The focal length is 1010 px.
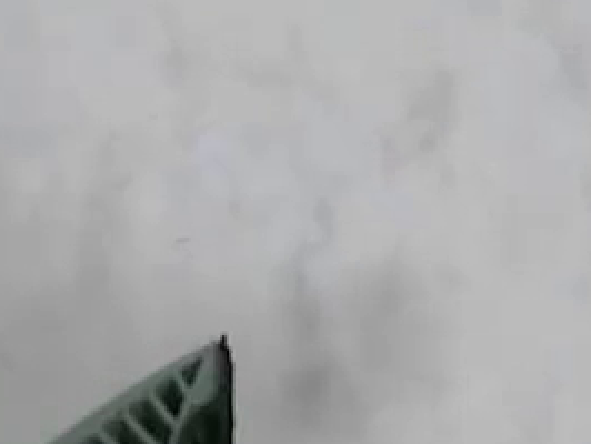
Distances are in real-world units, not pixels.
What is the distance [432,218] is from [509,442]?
0.116ft

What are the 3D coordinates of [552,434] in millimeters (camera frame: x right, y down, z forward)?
(38, 31, 152)

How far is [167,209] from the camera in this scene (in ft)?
0.537

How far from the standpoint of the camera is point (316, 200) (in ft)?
0.527

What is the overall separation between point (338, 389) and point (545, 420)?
1.21 inches

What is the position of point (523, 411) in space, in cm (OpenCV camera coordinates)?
(3.4, 2.8, 15.3)

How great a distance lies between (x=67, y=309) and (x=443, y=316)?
0.060m

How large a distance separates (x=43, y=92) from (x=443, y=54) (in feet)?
0.220

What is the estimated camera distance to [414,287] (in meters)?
0.157

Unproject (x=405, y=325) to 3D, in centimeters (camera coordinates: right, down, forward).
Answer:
(1.7, 1.6, 15.6)

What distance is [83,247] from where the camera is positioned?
6.48 inches

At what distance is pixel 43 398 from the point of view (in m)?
0.162

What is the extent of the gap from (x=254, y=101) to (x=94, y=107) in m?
0.027

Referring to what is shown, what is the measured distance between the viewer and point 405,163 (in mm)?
159

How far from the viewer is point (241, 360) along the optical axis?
0.159 meters

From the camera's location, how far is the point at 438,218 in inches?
6.21

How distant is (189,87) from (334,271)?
0.127 feet

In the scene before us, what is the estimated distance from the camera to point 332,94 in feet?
0.533
